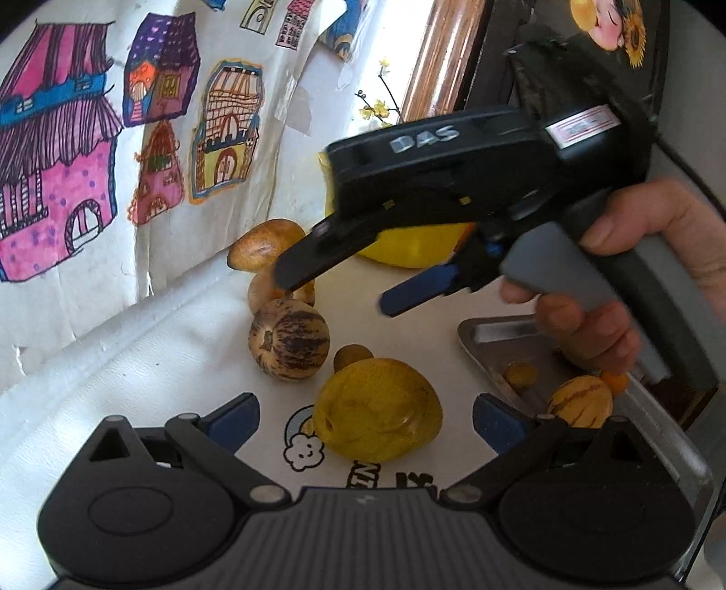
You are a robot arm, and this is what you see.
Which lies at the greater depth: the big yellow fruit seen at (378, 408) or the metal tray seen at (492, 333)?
the metal tray

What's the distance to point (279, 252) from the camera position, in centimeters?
27.5cm

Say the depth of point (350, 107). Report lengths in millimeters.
384mm

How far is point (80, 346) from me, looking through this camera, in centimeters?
13.4cm

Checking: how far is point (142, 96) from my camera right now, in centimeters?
11.2cm

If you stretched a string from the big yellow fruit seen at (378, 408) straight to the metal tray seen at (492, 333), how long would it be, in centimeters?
20.9cm

